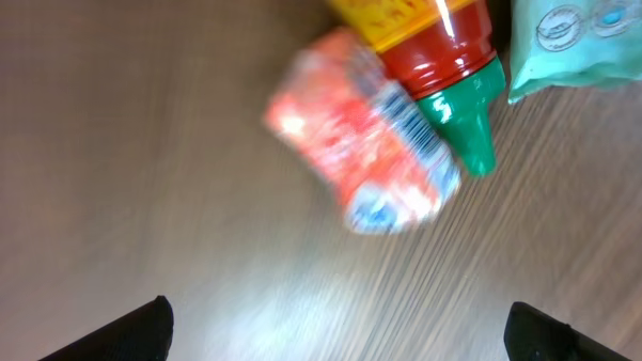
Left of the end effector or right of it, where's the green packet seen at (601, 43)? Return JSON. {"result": "right"}
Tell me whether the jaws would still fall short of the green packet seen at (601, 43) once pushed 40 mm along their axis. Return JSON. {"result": true}
